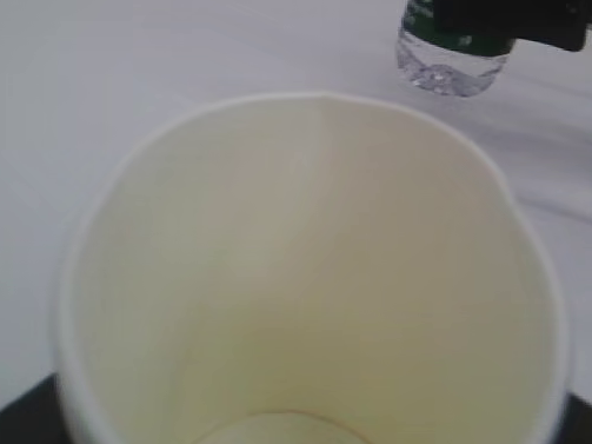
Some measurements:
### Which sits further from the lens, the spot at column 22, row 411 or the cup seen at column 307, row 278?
the cup seen at column 307, row 278

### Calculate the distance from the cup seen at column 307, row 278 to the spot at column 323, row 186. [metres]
approx. 0.024 metres

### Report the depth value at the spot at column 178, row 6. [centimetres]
approx. 50.6 centimetres

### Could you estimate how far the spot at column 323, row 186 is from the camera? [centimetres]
approx. 11.7 centimetres

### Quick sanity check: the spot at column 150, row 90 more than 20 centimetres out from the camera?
yes

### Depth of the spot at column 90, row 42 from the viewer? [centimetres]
approx. 42.2 centimetres

